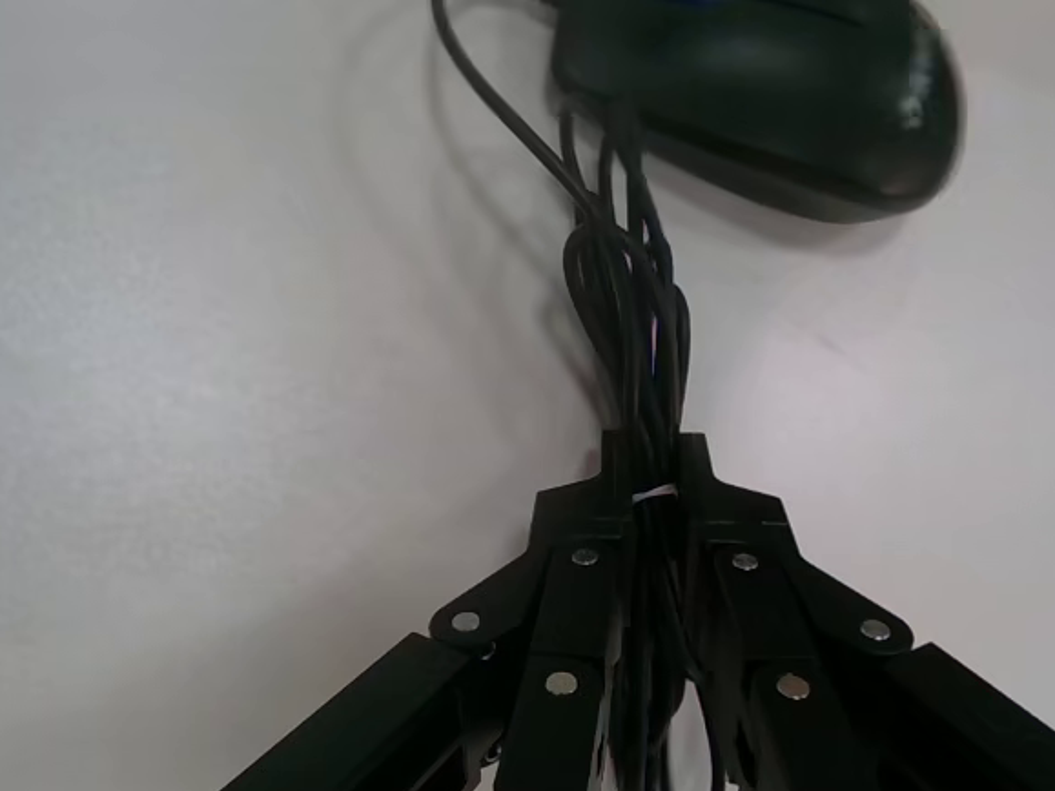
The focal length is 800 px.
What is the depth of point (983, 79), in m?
0.256
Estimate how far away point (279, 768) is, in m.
0.079
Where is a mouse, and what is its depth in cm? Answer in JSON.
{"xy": [793, 95], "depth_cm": 19.0}
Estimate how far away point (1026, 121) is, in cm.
26.0
